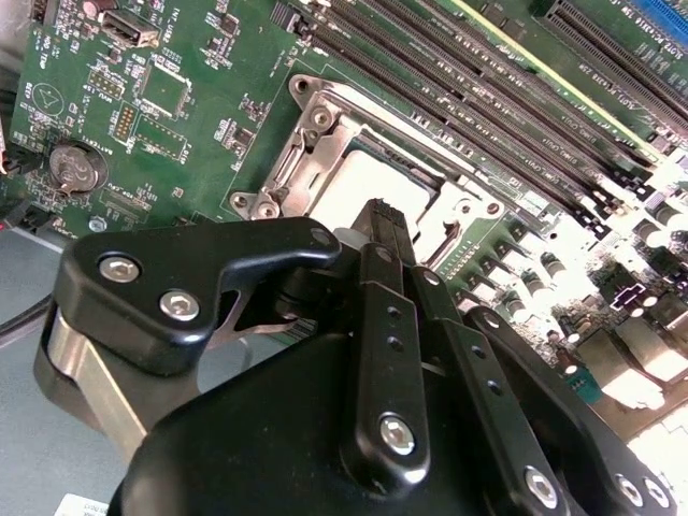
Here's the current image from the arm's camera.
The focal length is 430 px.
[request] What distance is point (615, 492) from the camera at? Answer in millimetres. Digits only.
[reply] 77
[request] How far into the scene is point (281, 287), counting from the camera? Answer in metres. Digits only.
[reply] 0.109
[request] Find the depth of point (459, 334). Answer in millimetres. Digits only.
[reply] 98
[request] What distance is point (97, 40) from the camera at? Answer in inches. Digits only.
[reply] 6.2
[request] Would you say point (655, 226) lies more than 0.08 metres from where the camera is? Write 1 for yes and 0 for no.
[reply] 1
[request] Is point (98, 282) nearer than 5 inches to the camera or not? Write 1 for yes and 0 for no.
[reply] 1
